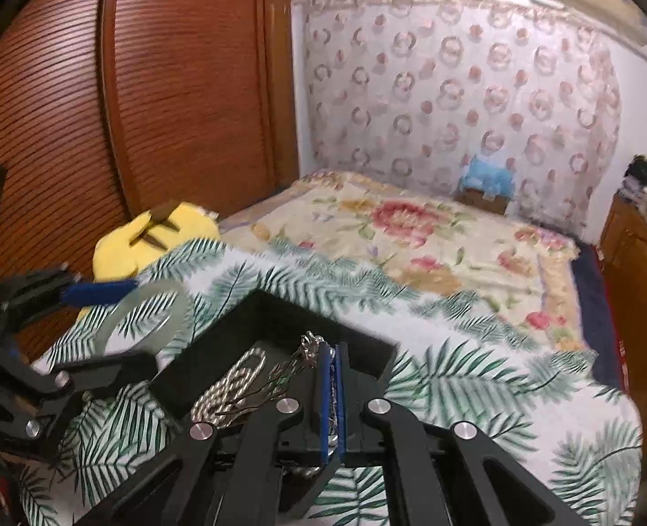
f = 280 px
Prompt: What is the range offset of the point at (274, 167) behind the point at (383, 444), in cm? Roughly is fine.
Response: 124cm

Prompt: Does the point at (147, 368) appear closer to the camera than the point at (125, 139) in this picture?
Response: Yes

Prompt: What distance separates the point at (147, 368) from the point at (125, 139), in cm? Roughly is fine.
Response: 87cm

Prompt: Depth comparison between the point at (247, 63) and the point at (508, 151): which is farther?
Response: The point at (508, 151)

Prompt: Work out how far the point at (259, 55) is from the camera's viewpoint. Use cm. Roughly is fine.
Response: 95cm

